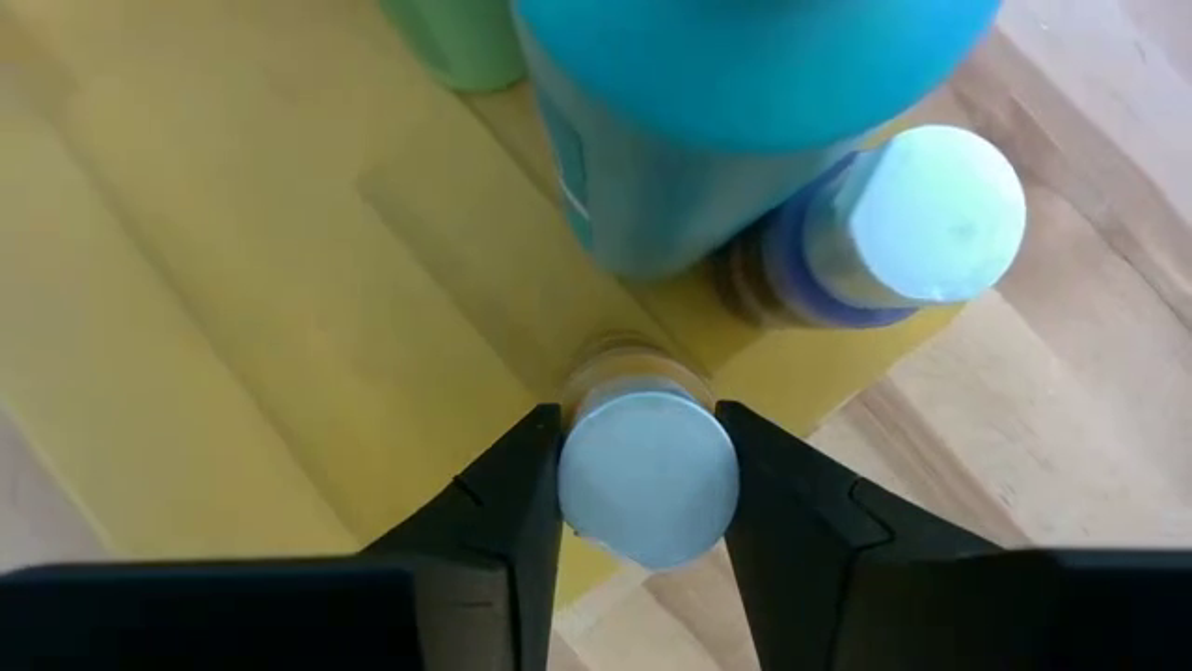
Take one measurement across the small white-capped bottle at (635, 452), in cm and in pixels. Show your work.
True size ≈ 2.5 cm
Endpoints: (564, 449), (735, 458)
Apparent size = √((735 − 564)² + (458 − 449)²) = 171 px
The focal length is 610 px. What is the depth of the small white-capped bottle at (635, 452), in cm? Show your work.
Distance = focal length × true size / apparent size = 610 × 2.5 / 171 = 8.9 cm
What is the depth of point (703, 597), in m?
0.19
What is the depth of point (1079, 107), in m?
0.19
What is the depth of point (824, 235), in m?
0.10
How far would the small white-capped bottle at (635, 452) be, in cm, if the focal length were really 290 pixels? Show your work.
Distance = focal length × true size / apparent size = 290 × 2.5 / 171 = 4.2 cm
